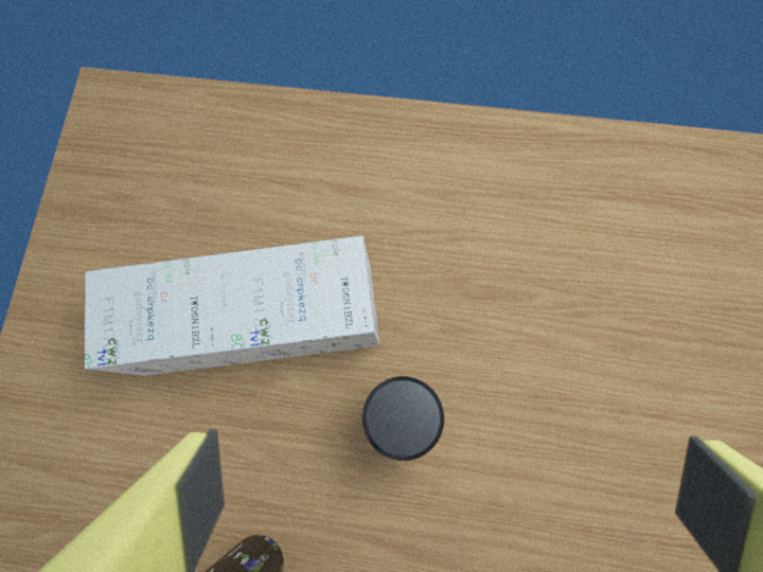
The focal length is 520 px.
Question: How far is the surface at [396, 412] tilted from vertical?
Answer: 90 deg

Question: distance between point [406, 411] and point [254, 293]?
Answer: 17 centimeters

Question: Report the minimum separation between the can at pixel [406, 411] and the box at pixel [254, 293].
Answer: 4 centimeters

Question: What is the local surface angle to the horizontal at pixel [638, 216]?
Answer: 0 deg

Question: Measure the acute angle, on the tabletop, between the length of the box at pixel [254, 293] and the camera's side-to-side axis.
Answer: 7 deg

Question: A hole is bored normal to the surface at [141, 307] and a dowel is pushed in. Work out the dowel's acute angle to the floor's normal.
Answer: 0 deg

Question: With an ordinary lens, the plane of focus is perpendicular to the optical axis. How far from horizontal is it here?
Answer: 13 deg

